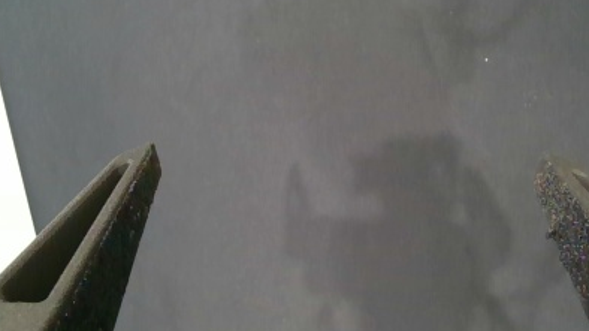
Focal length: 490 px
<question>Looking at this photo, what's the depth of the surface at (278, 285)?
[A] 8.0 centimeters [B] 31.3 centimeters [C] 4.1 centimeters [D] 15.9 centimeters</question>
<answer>B</answer>
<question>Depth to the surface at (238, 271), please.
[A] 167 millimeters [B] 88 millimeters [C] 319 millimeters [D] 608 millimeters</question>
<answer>C</answer>
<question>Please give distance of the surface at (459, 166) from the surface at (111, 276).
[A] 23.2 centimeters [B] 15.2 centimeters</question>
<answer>A</answer>
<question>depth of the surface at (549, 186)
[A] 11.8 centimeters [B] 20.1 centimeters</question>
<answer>A</answer>
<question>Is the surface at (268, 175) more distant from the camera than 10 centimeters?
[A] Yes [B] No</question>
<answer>A</answer>
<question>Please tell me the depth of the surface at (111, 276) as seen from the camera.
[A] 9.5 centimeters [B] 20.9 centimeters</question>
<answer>A</answer>
